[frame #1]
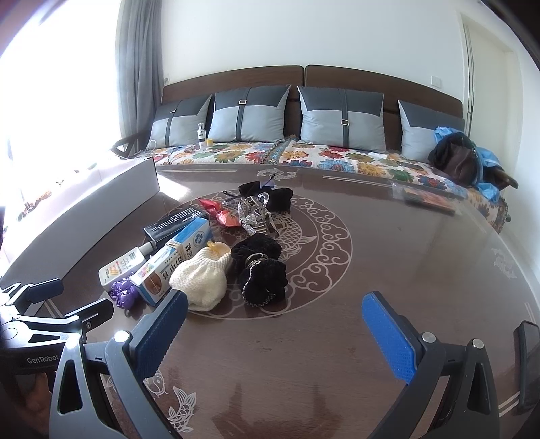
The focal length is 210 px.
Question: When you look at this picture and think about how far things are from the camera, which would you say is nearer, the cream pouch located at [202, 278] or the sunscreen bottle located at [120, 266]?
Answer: the cream pouch

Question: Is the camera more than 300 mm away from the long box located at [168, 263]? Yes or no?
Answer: no

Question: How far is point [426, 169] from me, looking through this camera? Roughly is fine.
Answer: 935 mm

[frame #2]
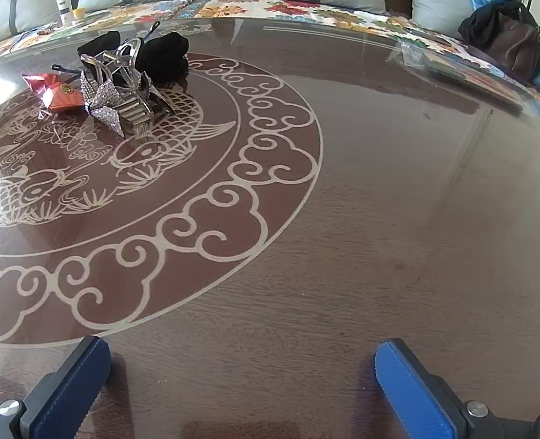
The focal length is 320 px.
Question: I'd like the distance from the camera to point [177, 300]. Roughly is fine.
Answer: 122 mm

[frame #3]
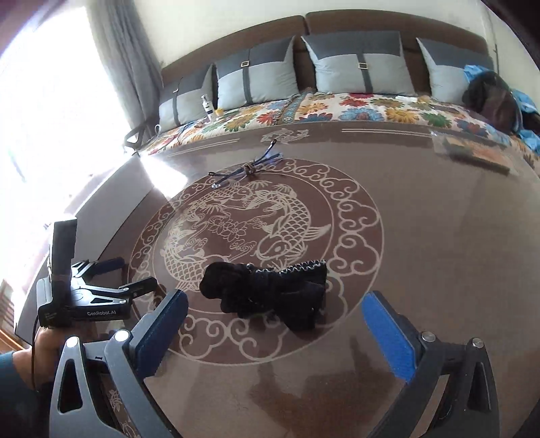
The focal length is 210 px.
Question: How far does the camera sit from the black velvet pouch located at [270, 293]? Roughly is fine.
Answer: 147 mm

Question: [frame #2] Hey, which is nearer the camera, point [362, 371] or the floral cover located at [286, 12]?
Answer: point [362, 371]

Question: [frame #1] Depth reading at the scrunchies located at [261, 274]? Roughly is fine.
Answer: 215 mm

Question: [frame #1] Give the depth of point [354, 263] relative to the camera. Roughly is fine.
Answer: 277 mm

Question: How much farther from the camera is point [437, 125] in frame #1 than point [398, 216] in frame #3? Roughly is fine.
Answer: 716 mm

